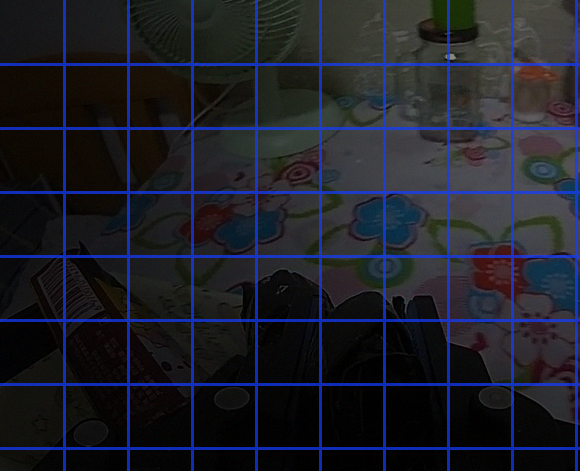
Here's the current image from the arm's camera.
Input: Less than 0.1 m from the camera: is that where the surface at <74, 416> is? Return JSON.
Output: {"value": false}
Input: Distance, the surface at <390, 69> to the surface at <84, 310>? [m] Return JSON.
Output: {"value_m": 0.607}
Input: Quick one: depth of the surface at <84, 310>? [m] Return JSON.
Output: {"value_m": 0.123}
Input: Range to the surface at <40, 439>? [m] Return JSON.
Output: {"value_m": 0.252}
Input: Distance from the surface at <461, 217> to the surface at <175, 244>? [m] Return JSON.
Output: {"value_m": 0.288}
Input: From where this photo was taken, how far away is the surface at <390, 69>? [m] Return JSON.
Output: {"value_m": 0.631}
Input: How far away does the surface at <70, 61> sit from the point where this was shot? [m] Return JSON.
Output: {"value_m": 0.757}
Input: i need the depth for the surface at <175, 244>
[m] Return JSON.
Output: {"value_m": 0.473}
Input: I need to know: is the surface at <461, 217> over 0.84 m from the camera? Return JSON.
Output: {"value": false}
